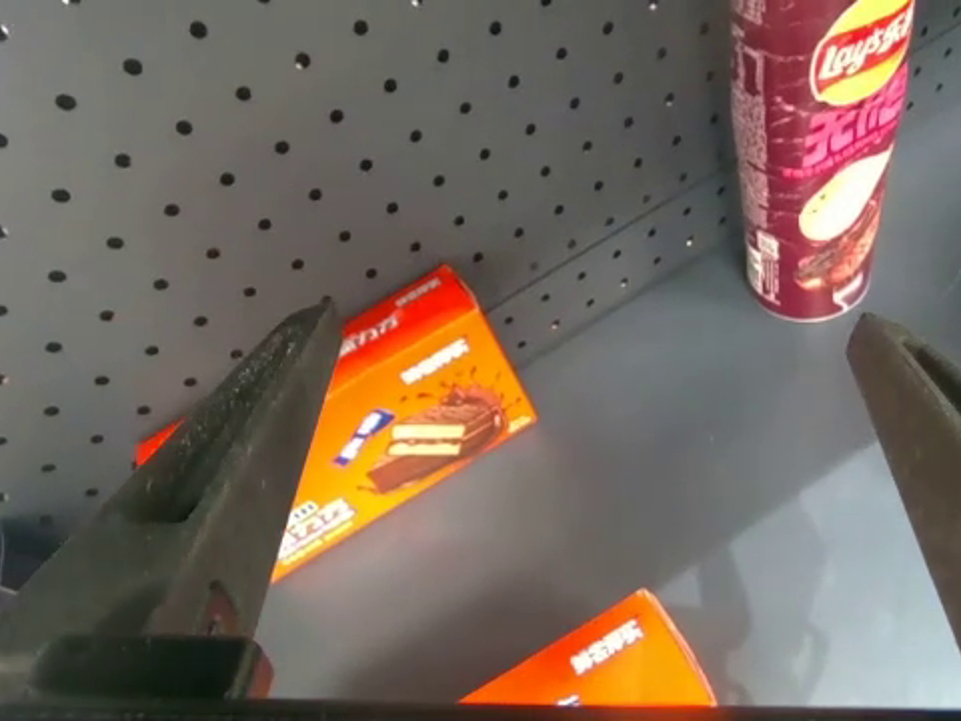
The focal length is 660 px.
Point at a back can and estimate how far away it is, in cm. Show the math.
Pixel: (821, 163)
Opposite edges: (737, 161), (889, 161)
Span in the image = 889 - 737 = 152 px
Actual span ≈ 6.8 cm
Distance from the camera = focal length · actual span / span in the image = 660 · 6.8 / 152 = 29.5 cm
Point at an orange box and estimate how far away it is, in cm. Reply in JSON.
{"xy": [403, 409], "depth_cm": 32.5}
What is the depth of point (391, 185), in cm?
29.3
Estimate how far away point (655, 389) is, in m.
0.374
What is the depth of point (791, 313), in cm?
37.3
